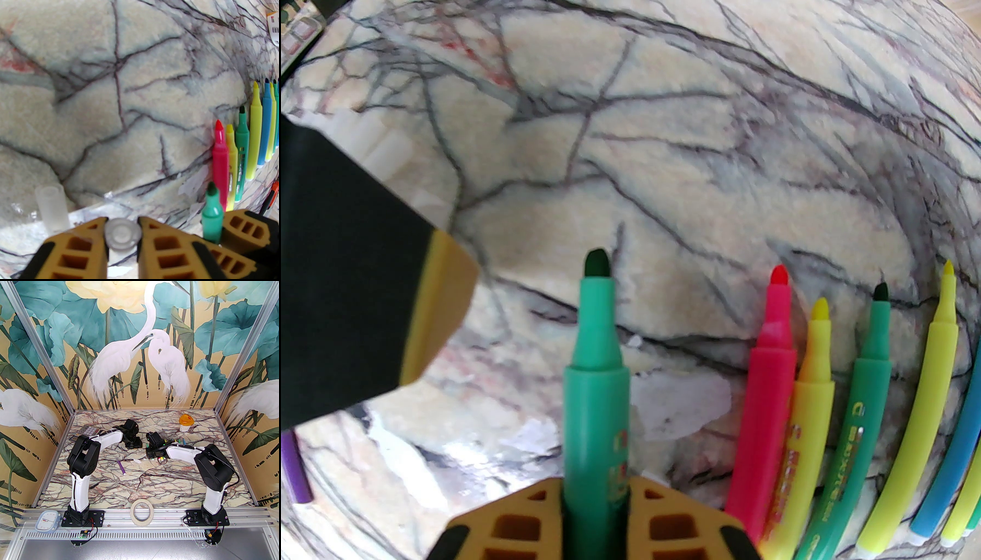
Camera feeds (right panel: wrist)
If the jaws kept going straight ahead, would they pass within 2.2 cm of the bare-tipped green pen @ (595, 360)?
Nope.
